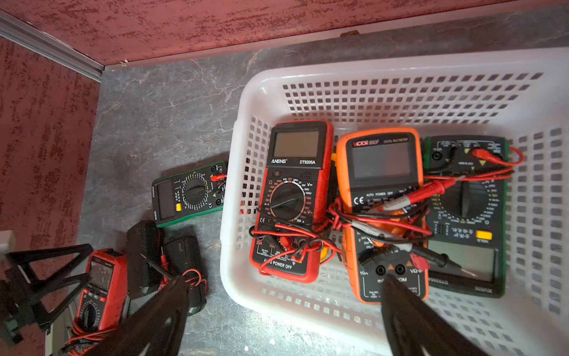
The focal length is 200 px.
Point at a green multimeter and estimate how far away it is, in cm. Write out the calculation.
Pixel: (188, 194)
Edge pixels: (185, 172), (198, 215)
Apparent size = √((198 - 185)² + (215 - 172)²) = 45 px
Actual size ≈ 7.9 cm
Depth = focal length × actual size / apparent size = 200 × 7.9 / 45 = 35.1 cm
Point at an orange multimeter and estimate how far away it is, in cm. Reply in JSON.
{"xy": [378, 156], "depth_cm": 20.7}
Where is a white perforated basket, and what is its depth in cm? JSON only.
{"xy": [489, 93], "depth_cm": 21.0}
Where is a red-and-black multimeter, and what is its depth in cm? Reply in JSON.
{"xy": [297, 172], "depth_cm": 25.4}
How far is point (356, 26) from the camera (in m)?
0.343
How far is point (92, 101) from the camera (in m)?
0.553
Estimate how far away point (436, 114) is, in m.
0.255
